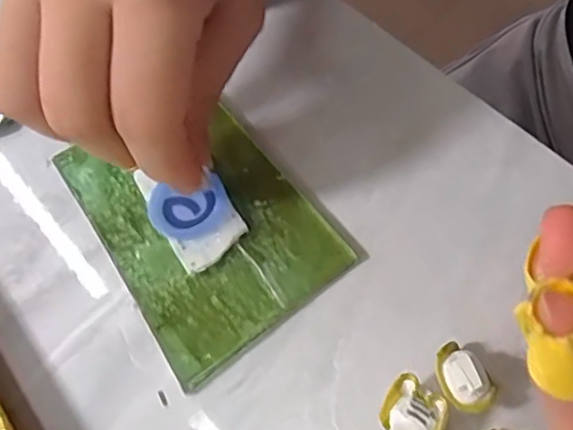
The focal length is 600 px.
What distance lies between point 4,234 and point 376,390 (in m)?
0.15

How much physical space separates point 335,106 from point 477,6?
1.04m

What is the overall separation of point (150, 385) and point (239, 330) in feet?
0.11

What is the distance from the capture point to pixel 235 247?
214 millimetres

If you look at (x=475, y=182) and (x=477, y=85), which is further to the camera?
(x=477, y=85)

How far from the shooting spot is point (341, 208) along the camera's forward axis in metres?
0.22

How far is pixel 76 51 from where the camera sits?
0.16 m

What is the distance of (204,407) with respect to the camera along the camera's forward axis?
19.9 centimetres

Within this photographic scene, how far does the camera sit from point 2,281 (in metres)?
0.23

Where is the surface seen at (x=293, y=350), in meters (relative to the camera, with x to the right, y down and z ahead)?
(0.003, 0.044, 0.202)

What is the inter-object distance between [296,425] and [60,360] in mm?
81

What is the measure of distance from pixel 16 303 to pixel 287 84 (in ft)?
0.42

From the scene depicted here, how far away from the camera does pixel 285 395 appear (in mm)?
198

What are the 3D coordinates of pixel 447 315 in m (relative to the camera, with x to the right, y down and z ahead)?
(0.054, 0.034, 0.199)

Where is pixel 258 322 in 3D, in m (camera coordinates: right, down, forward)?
(-0.008, 0.035, 0.204)

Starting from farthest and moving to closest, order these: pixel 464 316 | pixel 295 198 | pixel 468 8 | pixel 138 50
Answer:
pixel 468 8, pixel 295 198, pixel 464 316, pixel 138 50

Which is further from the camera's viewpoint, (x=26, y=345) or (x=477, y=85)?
(x=477, y=85)

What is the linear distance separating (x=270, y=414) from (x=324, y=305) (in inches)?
1.47

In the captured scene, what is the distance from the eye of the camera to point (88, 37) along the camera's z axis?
0.525 ft

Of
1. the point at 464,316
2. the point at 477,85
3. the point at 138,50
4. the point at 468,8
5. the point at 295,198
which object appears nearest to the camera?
the point at 138,50

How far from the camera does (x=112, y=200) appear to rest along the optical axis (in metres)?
0.23

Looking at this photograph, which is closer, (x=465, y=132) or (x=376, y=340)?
(x=376, y=340)

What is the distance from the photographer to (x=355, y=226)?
216 millimetres
